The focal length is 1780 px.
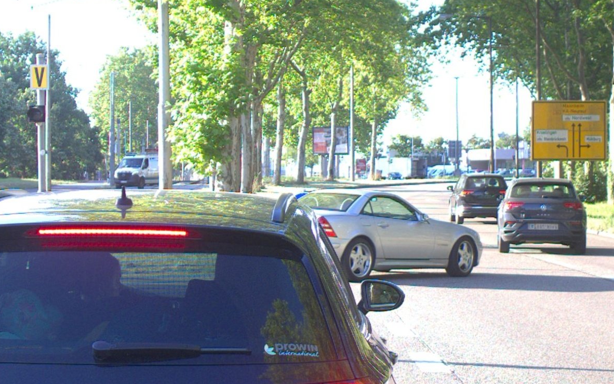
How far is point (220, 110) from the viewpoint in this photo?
4057cm

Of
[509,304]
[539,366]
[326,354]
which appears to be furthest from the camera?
[509,304]

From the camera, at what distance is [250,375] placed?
4.76 meters

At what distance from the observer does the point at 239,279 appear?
4.90m

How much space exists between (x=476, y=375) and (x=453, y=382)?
367mm

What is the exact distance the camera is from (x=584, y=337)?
55.3ft

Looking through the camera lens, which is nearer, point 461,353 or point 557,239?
point 461,353

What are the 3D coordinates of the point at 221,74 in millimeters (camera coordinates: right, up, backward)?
(-1981, 2701, -41201)

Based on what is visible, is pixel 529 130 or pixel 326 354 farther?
pixel 529 130

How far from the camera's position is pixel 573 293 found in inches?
911

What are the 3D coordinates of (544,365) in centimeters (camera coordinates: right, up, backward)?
(191, -138, -1430)

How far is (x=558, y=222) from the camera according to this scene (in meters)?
35.0

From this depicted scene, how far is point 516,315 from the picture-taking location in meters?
19.6

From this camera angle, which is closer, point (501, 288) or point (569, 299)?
point (569, 299)

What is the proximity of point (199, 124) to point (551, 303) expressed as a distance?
2095 cm

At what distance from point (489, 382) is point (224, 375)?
8602 mm

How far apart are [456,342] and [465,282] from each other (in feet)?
29.7

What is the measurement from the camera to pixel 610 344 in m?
16.2

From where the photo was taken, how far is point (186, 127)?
1603 inches

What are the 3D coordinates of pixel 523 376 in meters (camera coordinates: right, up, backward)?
(1.64, -1.39, -13.50)

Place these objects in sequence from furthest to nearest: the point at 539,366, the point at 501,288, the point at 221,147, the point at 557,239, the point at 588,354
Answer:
the point at 221,147, the point at 557,239, the point at 501,288, the point at 588,354, the point at 539,366

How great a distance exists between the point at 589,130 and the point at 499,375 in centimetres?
5505

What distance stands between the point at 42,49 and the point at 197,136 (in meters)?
13.3
